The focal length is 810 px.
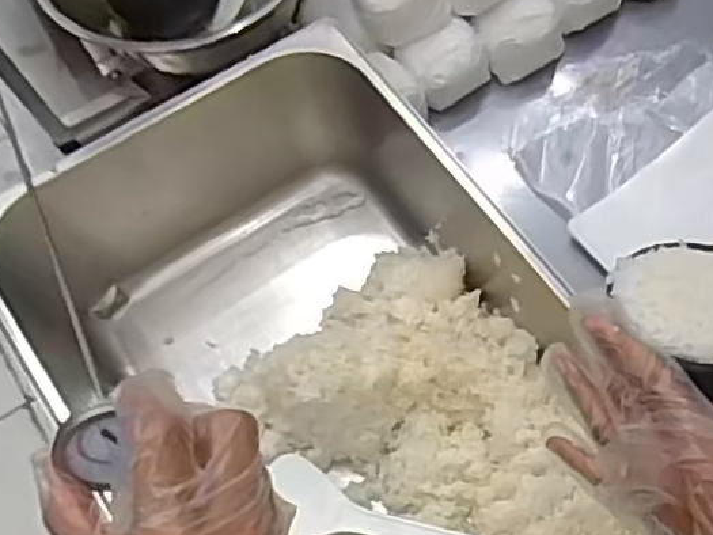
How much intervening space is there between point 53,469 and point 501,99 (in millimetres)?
568

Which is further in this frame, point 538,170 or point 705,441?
point 538,170

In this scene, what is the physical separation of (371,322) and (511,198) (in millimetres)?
180

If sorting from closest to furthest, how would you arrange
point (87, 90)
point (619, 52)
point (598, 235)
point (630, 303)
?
point (630, 303)
point (598, 235)
point (619, 52)
point (87, 90)

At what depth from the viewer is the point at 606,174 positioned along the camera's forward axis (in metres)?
0.734

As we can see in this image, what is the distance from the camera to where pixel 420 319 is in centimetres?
64.1

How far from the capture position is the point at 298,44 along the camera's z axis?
673 millimetres

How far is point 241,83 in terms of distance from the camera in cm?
68.7

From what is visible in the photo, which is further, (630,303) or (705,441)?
(630,303)

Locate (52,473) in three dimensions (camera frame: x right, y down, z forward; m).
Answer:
(-0.127, 0.090, 0.368)

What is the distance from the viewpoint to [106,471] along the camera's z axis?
39.0 cm

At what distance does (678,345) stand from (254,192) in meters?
0.478

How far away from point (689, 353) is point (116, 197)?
505 millimetres

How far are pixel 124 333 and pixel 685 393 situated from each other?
1.683 ft

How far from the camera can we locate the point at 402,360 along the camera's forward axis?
609mm

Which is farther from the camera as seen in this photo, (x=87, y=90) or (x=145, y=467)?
(x=87, y=90)

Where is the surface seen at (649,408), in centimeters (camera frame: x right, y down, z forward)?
(14.1, 6.7, 37.0)

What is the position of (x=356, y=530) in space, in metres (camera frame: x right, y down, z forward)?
(0.000, 0.198, 0.602)

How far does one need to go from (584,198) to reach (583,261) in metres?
0.059

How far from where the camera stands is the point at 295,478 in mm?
622

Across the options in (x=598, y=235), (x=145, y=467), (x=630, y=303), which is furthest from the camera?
(x=598, y=235)

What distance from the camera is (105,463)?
39.0 centimetres

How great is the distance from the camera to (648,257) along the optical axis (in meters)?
0.422
